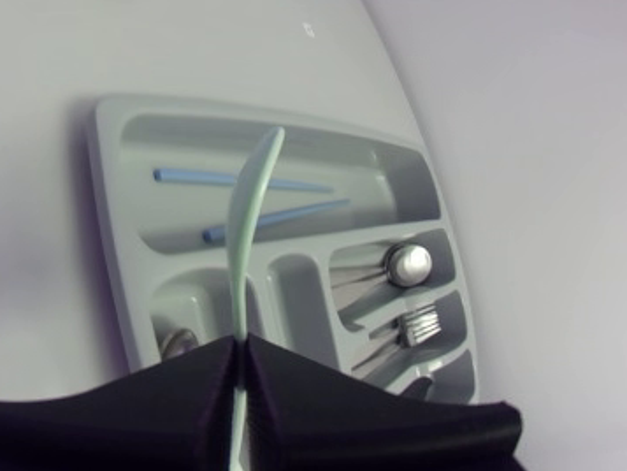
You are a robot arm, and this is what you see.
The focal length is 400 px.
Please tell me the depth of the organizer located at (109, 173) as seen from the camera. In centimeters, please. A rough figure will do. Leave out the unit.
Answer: 16
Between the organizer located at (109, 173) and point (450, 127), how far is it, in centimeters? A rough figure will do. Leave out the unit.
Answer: 58
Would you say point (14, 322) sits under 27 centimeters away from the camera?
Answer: yes
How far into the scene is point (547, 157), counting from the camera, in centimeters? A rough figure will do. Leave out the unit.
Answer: 54
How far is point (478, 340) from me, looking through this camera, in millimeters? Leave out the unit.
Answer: 645
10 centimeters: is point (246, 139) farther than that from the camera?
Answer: yes
